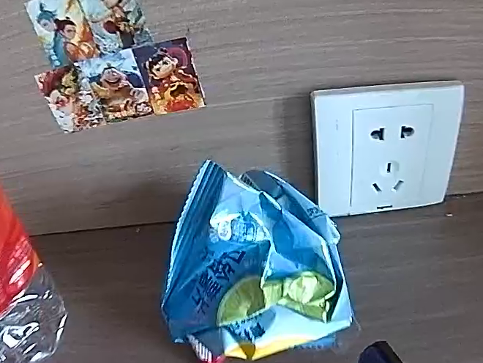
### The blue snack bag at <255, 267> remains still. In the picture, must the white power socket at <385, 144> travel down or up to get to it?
down

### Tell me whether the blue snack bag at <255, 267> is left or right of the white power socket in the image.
left

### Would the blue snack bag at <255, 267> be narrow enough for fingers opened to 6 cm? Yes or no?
no

